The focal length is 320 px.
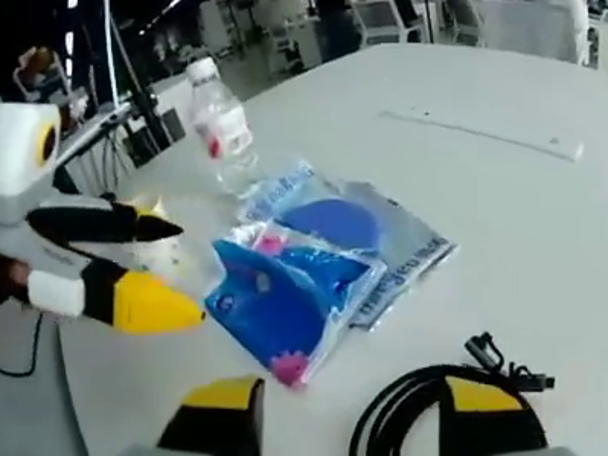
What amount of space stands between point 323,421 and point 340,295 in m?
0.084

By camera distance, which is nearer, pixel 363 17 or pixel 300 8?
pixel 363 17

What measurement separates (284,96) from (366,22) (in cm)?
248.0

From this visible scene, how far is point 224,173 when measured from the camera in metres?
0.376

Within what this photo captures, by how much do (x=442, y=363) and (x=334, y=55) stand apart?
12.127 ft

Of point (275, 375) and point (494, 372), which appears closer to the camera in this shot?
point (494, 372)

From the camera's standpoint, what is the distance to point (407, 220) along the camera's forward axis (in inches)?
10.44

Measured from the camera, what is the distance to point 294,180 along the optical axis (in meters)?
0.355

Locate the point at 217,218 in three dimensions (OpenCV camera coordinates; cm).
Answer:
(-10.7, -1.2, 38.4)

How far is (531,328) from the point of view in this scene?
168mm

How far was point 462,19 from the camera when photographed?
192.0cm

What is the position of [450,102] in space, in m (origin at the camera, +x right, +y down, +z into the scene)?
(0.238, -0.213, 0.465)

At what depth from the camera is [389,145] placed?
0.399 meters

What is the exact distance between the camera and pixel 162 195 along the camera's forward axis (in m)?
0.494

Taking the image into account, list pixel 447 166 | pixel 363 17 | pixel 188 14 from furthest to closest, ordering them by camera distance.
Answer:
pixel 188 14, pixel 363 17, pixel 447 166

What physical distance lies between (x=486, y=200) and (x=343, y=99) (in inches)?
15.68

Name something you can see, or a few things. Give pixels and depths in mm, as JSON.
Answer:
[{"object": "blue packet", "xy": [287, 302], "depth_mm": 232}, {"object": "long white strip", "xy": [485, 134], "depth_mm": 365}]

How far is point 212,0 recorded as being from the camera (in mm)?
4570
